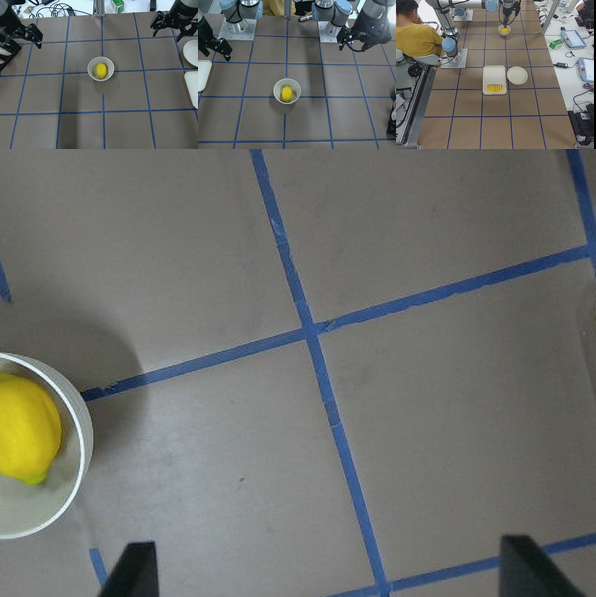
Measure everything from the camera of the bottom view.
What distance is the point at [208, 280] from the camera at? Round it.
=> 18 inches
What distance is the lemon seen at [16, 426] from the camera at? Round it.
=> 17 inches
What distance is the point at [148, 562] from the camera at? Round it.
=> 5 inches
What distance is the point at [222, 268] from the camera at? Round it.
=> 18 inches
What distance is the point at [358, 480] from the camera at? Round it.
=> 19 inches
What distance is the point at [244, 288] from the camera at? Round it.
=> 18 inches
